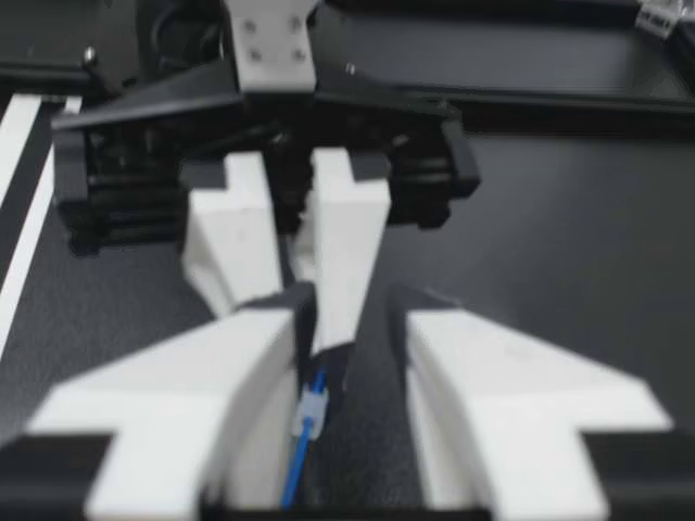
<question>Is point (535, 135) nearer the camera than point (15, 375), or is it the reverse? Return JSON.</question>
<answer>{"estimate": "point (15, 375)"}</answer>
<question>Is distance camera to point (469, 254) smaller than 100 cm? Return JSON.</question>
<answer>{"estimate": true}</answer>
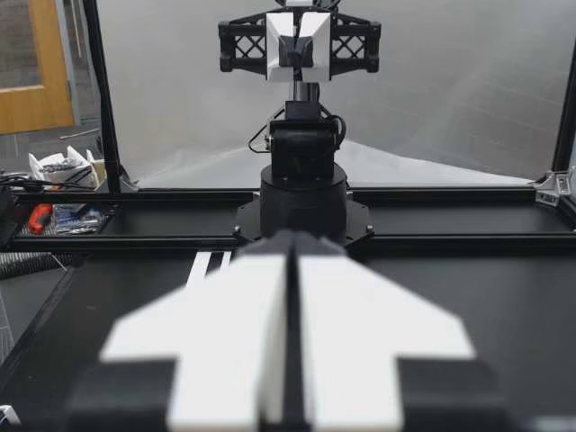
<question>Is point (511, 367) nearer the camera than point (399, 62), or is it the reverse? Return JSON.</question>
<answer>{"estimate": "point (511, 367)"}</answer>
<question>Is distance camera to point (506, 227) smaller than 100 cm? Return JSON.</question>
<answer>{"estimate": true}</answer>
